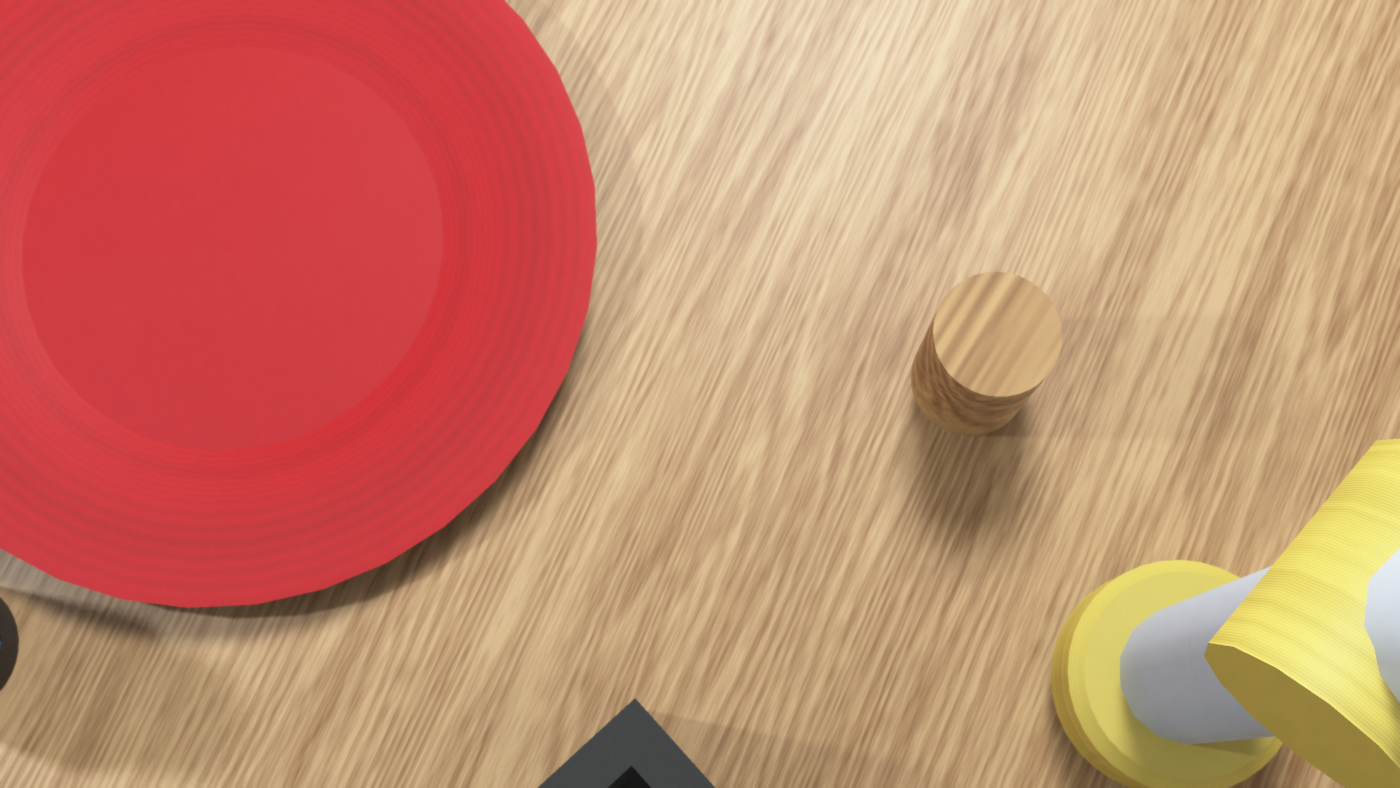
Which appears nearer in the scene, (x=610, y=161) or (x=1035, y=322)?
(x=1035, y=322)

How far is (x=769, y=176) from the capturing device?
1.969 feet

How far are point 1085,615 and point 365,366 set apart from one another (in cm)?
23.9

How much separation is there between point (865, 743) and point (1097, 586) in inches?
3.49

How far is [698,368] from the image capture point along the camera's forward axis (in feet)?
1.923

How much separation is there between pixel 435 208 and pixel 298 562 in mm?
124

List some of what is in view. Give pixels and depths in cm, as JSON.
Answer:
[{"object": "plate", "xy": [274, 282], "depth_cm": 58.9}]

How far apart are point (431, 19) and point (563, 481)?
160 millimetres

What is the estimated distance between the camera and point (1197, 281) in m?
0.592

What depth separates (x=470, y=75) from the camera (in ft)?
1.955

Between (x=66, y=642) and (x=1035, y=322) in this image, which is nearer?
(x=1035, y=322)

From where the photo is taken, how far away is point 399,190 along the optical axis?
59.5cm

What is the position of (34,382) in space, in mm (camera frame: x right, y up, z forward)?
(-213, 4, 579)

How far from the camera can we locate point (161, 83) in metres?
0.603

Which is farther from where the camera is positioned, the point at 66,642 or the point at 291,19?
the point at 291,19

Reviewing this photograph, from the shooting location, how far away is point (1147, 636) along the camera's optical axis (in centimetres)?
50.6

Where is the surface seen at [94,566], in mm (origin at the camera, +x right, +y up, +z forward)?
(-187, -53, 559)

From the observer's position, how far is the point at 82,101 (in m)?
0.601
